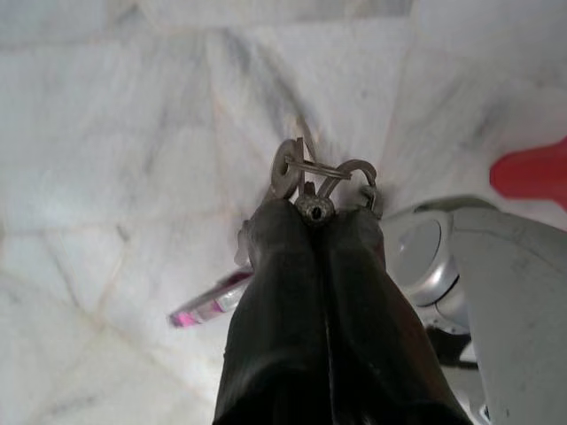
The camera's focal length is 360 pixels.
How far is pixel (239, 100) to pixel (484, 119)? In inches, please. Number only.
17.1

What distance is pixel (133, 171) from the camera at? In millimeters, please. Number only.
612

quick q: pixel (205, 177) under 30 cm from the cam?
no

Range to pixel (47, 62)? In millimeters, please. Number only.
606

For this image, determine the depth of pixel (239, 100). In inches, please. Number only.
24.2

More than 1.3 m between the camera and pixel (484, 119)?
no

